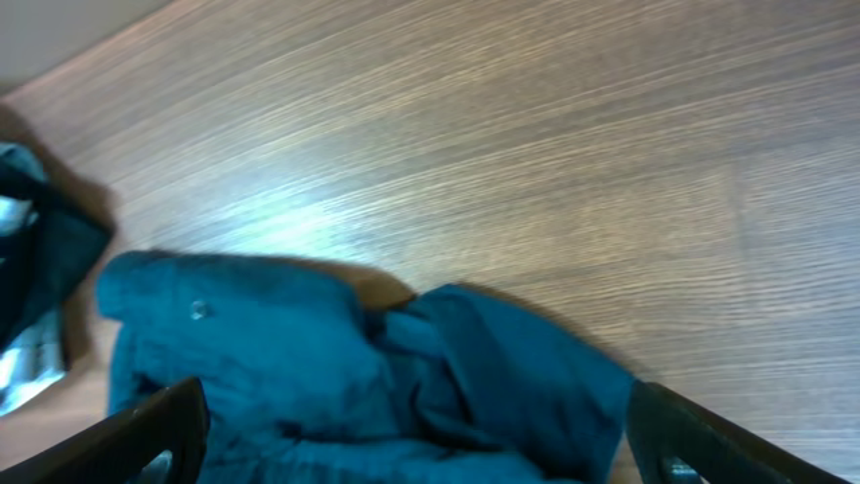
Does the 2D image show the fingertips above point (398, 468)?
Yes.
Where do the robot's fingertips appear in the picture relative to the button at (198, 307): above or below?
In the picture, the robot's fingertips are below the button at (198, 307).
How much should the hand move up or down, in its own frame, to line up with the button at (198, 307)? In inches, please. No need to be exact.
Move 5 inches down.
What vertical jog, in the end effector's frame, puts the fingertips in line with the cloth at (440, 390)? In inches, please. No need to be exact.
You'd move 6 inches down.
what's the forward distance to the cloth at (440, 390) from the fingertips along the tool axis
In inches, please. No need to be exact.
6 inches in the pointing direction.
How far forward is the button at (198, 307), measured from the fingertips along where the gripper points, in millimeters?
217 millimeters forward.
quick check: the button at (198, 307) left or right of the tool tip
It's left for the button at (198, 307).
